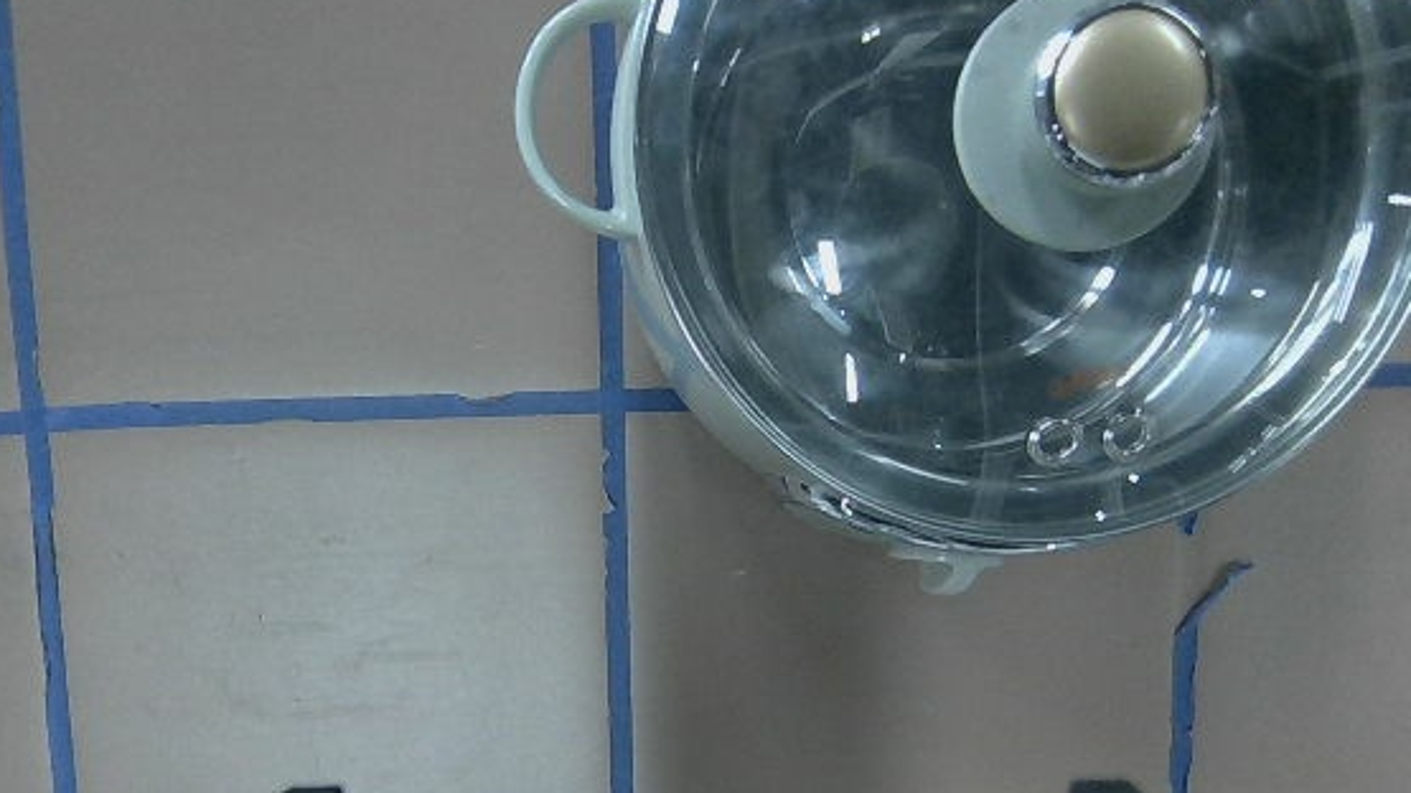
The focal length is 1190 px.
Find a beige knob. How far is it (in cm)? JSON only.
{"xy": [1132, 87], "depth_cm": 28.3}
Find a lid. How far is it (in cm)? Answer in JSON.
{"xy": [1030, 214], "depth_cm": 30.7}
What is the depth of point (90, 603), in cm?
49.6
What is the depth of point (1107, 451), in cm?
35.6
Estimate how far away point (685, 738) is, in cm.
50.2
